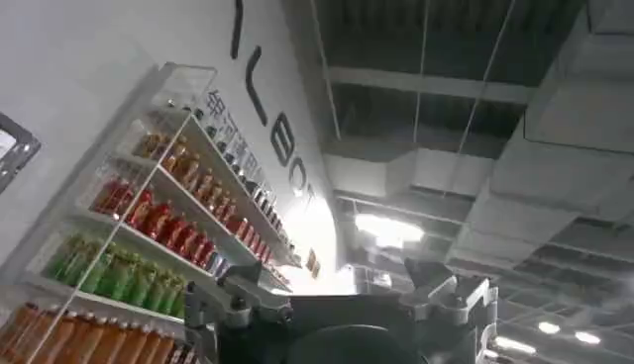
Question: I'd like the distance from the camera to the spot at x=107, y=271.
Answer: 156.4 centimetres

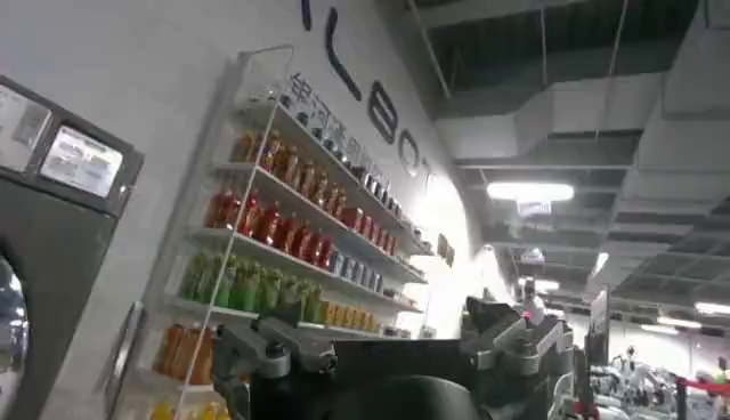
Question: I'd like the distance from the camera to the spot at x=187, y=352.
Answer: 158.6 centimetres

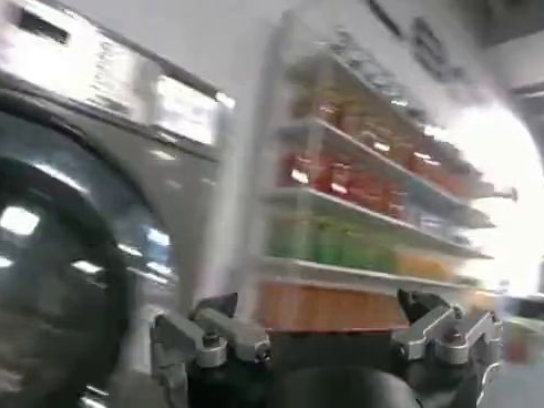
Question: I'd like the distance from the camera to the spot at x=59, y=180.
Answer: 56.6 centimetres

